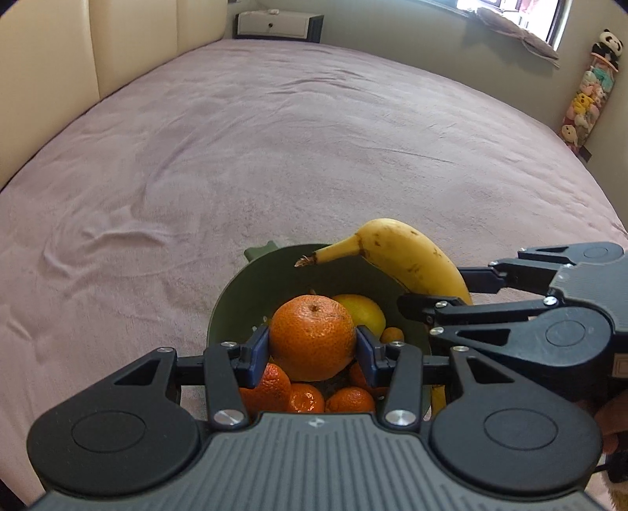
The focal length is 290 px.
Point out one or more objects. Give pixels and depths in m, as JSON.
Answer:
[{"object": "pink bedspread", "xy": [274, 137], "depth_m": 0.537}, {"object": "white nightstand", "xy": [278, 26], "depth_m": 1.318}, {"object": "green bowl", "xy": [274, 271], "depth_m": 0.277}, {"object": "banana", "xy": [408, 256], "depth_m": 0.180}, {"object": "lemon", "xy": [364, 312], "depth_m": 0.271}]

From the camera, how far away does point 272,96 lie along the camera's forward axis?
669 millimetres

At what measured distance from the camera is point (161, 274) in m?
0.321

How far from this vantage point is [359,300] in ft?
0.917

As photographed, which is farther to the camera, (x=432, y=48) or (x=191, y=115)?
(x=432, y=48)

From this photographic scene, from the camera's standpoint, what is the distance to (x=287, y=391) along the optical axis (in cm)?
21.7

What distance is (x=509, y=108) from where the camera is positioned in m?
1.073

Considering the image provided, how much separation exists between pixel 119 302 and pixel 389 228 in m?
0.307

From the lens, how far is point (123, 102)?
625mm

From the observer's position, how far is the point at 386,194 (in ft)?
1.536

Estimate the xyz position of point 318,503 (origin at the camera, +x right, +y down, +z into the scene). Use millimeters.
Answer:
(1, 41, 38)

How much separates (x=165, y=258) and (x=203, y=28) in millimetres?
1293

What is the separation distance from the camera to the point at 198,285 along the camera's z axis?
32.0 cm

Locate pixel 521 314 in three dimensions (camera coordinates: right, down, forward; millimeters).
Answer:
(90, 23, 104)

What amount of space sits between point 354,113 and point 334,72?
35.6cm

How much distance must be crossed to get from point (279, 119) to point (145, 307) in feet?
1.590

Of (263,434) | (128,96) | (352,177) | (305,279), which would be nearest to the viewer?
(263,434)

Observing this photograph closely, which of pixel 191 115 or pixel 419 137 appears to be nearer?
pixel 191 115
